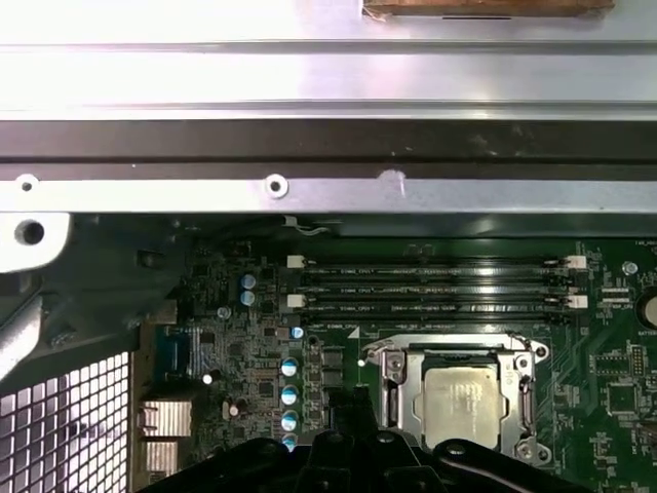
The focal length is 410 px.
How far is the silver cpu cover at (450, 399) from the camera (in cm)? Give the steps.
True size: about 8.3 cm
Endpoints: (380, 399), (534, 399)
Size in the image = 534 - 380 = 154 px
Depth = focal length * true size / size in the image = 410 * 8.3 / 154 = 22.1 cm
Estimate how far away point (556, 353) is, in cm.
22.5
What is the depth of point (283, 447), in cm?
10.7
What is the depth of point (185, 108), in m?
0.256
